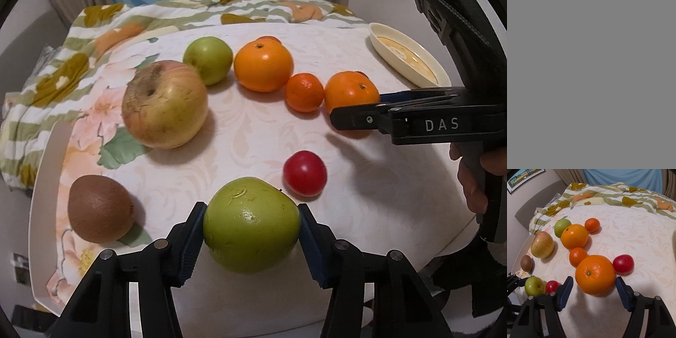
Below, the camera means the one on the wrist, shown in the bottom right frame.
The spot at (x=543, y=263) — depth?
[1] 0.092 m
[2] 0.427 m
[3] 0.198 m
[3] 0.198 m
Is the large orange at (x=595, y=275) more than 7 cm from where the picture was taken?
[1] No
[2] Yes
[2] Yes
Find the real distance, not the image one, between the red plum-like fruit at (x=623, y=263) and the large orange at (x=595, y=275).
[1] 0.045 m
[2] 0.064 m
[1] 0.045 m
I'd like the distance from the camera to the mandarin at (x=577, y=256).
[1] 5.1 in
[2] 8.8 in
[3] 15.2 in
[1] 5.1 in
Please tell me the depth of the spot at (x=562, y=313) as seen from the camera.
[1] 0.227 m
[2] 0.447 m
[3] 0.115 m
[3] 0.115 m
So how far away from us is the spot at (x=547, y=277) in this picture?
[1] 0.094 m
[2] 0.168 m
[2] 0.168 m
